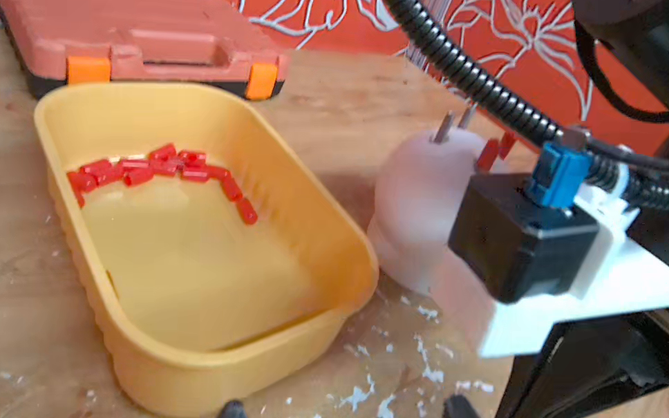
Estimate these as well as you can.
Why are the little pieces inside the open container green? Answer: They aren't green; the little pieces are red.
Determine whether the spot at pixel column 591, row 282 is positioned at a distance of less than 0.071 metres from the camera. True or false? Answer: False.
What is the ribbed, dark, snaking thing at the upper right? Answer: A flexible cable or conduit
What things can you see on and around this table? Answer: A yellow tray, small red pieces, a reddish case with orange latches, a pale rounded object, a ribbed black cable and robot parts
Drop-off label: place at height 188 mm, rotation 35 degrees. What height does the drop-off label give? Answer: 188 mm
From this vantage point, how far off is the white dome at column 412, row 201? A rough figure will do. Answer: 0.36 metres, roughly.
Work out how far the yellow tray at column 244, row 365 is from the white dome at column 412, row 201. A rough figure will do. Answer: approx 0.18 metres
